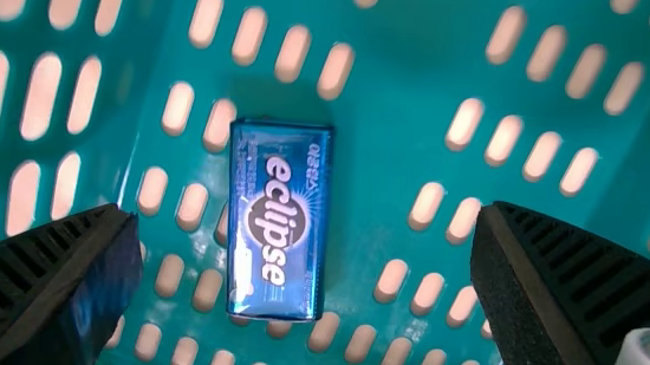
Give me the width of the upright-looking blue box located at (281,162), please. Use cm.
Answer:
3.7 centimetres
